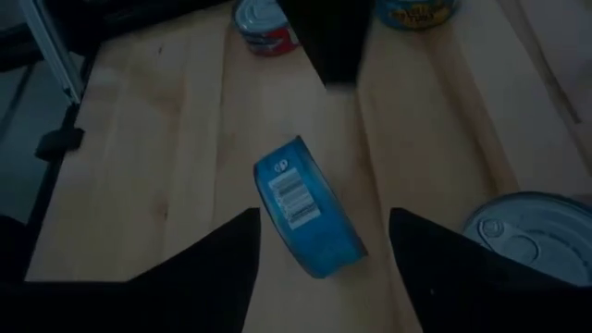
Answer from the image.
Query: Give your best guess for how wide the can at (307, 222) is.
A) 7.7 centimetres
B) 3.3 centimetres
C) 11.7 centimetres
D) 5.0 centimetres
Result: B)
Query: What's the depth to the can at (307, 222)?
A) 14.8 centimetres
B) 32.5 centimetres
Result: A)
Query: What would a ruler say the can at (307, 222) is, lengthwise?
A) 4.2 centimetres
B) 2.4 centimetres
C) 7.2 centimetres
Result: C)
